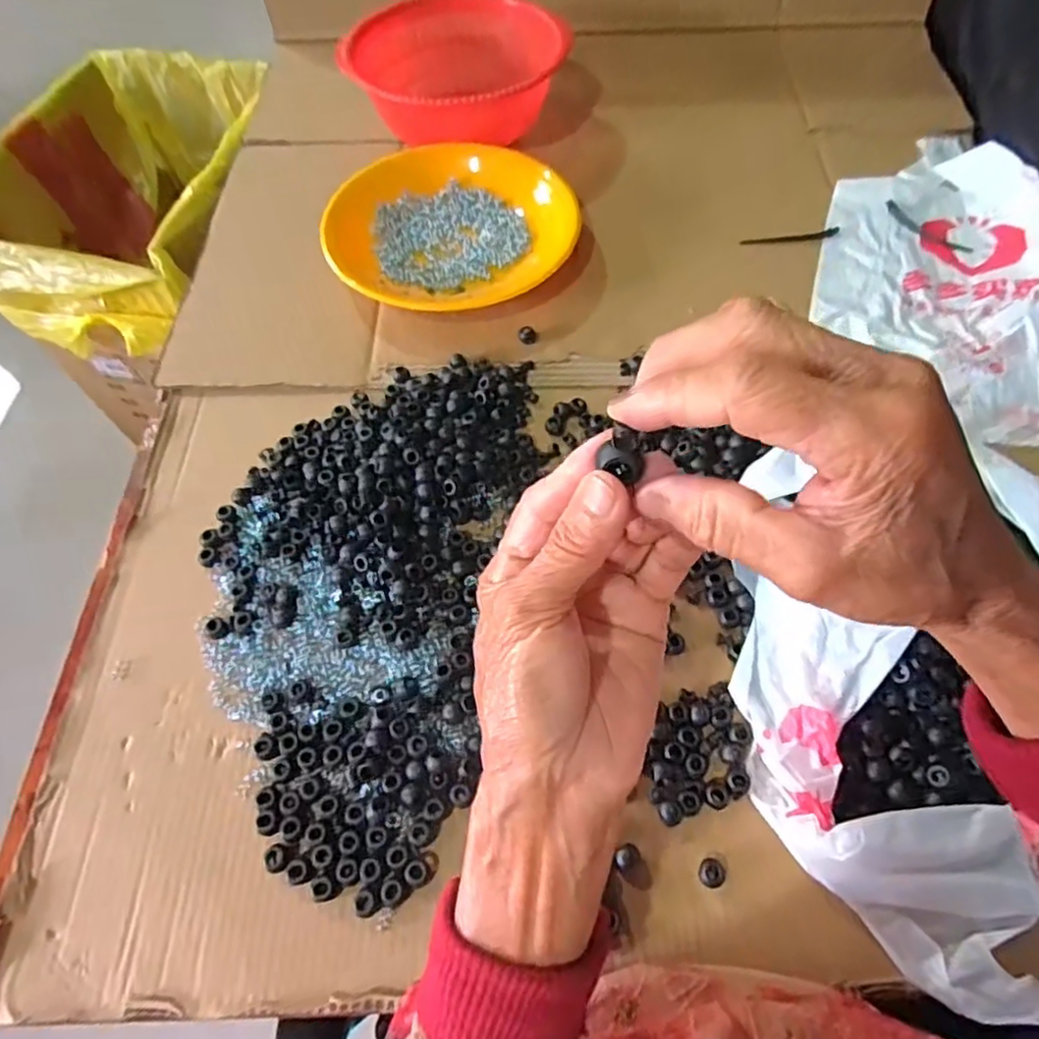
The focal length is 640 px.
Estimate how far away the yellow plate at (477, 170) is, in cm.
65.0
